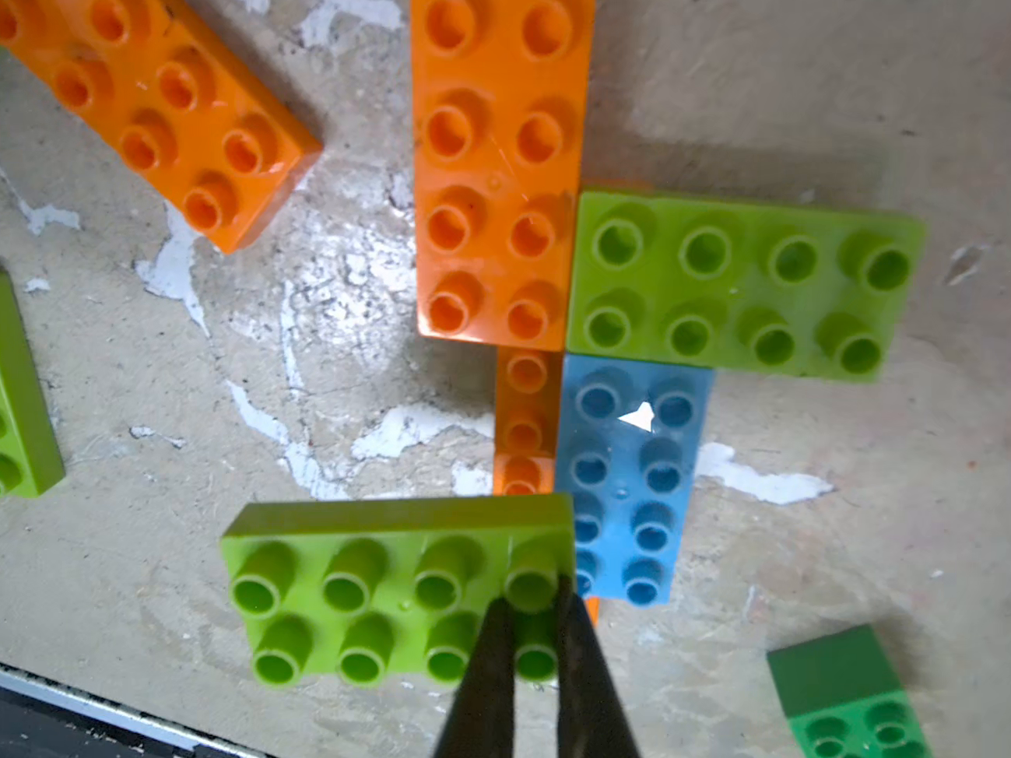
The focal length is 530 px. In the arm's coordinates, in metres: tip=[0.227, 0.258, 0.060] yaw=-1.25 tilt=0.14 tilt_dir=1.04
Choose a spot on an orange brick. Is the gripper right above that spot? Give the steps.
Orange brick: at (503, 161)
Spot straight below the gripper: (547, 489)
Error right in the image ≈ -0.008 m
Error up in the image ≈ 0.073 m
Image right, in the arm's axes = (cos(yaw), sin(yaw)) = (cos(-1.25), sin(-1.25)) = (0.315, -0.949)
Image up, in the arm's axes = (-sin(yaw), cos(yaw)) = (0.949, 0.315)
Move = error right × image right + error up × image up = -0.008 × (0.315, -0.949) + 0.073 × (0.949, 0.315) = (0.067, 0.031) m
Target = tip + move = (0.227, 0.258) + (0.067, 0.031) = (0.294, 0.289) m
Distance to move = √(0.067² + 0.031²) = 0.074 m
Lined up (within 0.02 m)? 0.074 ≥ 0.02, so no
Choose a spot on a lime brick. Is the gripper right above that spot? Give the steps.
Lime brick: at (744, 284)
Spot straight below the gripper: (547, 489)
Error right in the image ≈ 0.038 m
Error up in the image ≈ 0.053 m
Image right, in the arm's axes = (cos(yaw), sin(yaw)) = (cos(-1.25), sin(-1.25)) = (0.315, -0.949)
Image up, in the arm's axes = (-sin(yaw), cos(yaw)) = (0.949, 0.315)
Move = error right × image right + error up × image up = 0.038 × (0.315, -0.949) + 0.053 × (0.949, 0.315) = (0.062, -0.019) m
Target = tip + move = (0.227, 0.258) + (0.062, -0.019) = (0.289, 0.239) m
Distance to move = √(0.062² + (-0.019)²) = 0.065 m
Lined up (within 0.02 m)? 0.065 ≥ 0.02, so no
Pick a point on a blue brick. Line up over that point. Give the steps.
Blue brick: at (631, 486)
Spot straight below the gripper: (547, 489)
Error right in the image ≈ 0.020 m
Error up in the image ≈ 0.006 m
Image right, in the arm's axes = (cos(yaw), sin(yaw)) = (cos(-1.25), sin(-1.25)) = (0.315, -0.949)
Image up, in the arm's axes = (-sin(yaw), cos(yaw)) = (0.949, 0.315)
Move = error right × image right + error up × image up = 0.020 × (0.315, -0.949) + 0.006 × (0.949, 0.315) = (0.012, -0.017) m
Target = tip + move = (0.227, 0.258) + (0.012, -0.017) = (0.239, 0.241) m
Distance to move = √(0.012² + (-0.017)²) = 0.021 m
Lined up before the move (within 0.02 m)? 0.021 ≥ 0.02, so no
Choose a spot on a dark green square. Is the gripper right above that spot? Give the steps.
Dark green square: at (845, 704)
Spot straight below the gripper: (547, 489)
Error right in the image ≈ 0.082 m
Error up in the image ≈ -0.058 m
Image right, in the arm's axes = (cos(yaw), sin(yaw)) = (cos(-1.25), sin(-1.25)) = (0.315, -0.949)
Image up, in the arm's axes = (-sin(yaw), cos(yaw)) = (0.949, 0.315)
Move = error right × image right + error up × image up = 0.082 × (0.315, -0.949) + (-0.058) × (0.949, 0.315) = (-0.029, -0.096) m
Target = tip + move = (0.227, 0.258) + (-0.029, -0.096) = (0.198, 0.162) m
Distance to move = √((-0.029)² + (-0.096)²) = 0.100 m
Lined up (within 0.02 m)? 0.100 ≥ 0.02, so no
